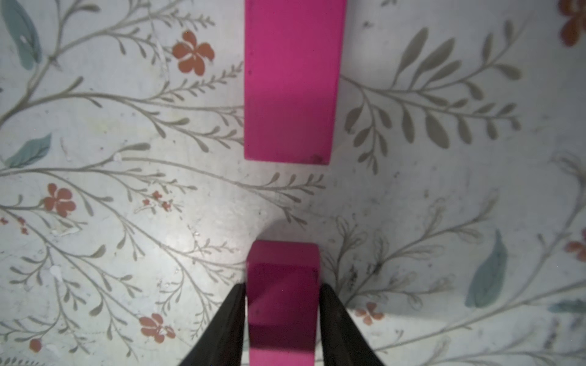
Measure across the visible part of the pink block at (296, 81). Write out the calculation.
True size ≈ 2.9 cm
Opposite edges: (244, 81), (337, 82)
Size in pixels = sqrt((337 - 244)^2 + (82 - 81)^2) = 93 px
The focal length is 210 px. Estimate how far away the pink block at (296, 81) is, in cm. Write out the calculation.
Distance from the camera = focal length * true size / size in pixels = 210 * 2.9 / 93 = 6.5 cm
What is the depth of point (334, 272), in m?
0.093
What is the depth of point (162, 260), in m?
0.099
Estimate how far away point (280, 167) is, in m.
0.084
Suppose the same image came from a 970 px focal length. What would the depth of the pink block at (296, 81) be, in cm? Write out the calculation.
Distance from the camera = focal length * true size / size in pixels = 970 * 2.9 / 93 = 30.2 cm
